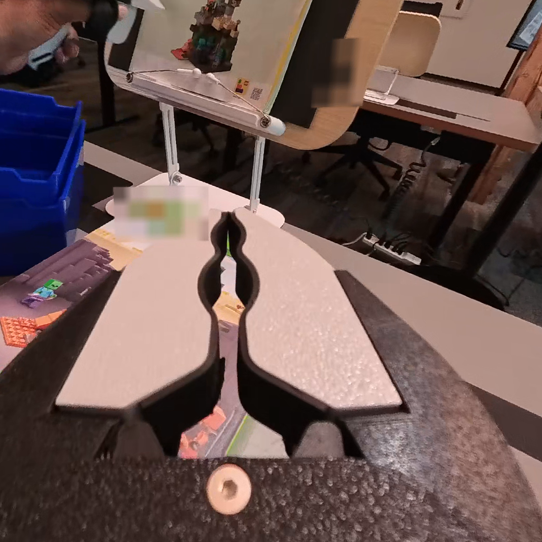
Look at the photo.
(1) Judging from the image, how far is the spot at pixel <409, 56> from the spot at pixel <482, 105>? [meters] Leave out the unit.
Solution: 0.48
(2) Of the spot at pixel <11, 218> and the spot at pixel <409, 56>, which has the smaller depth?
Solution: spot at pixel <11, 218>
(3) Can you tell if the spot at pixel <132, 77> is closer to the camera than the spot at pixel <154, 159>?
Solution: yep
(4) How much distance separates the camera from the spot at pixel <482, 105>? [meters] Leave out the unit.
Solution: 1.63
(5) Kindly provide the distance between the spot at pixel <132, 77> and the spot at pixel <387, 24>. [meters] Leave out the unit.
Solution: 0.28
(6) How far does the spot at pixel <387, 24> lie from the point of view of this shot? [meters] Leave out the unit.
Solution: 0.32
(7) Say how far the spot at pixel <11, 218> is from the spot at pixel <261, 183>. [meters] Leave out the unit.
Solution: 1.94
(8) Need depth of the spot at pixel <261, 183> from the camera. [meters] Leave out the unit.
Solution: 2.17
